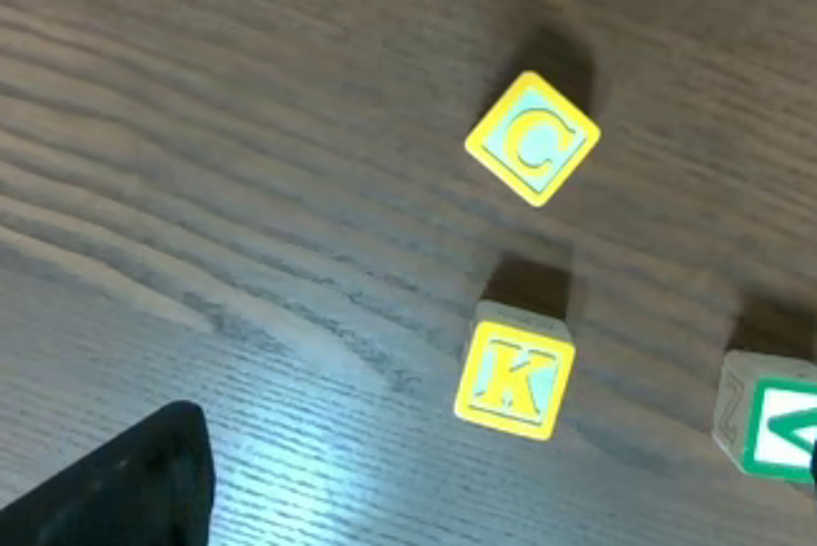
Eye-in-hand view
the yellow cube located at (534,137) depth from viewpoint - 0.240 metres
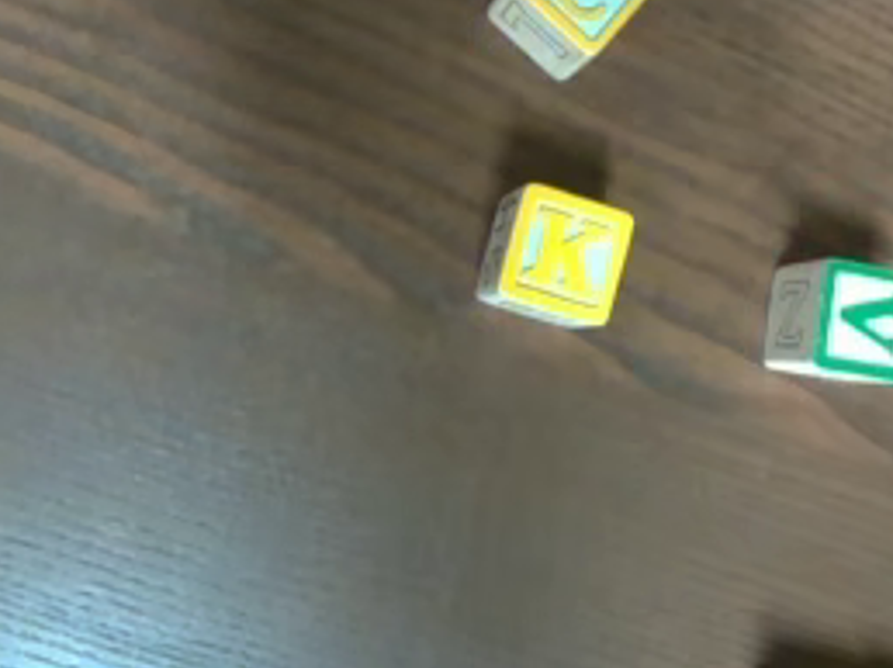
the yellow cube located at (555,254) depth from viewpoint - 0.288 metres
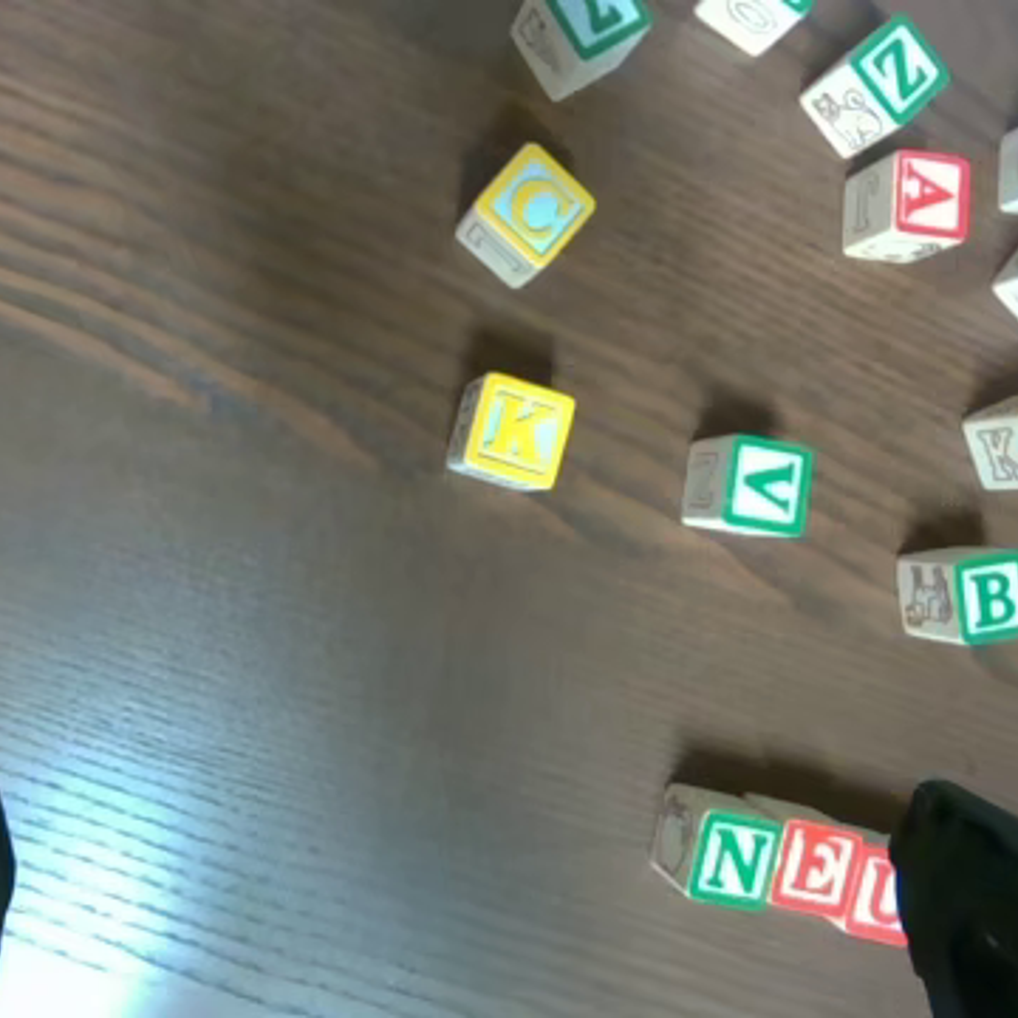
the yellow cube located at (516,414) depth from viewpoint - 0.288 metres
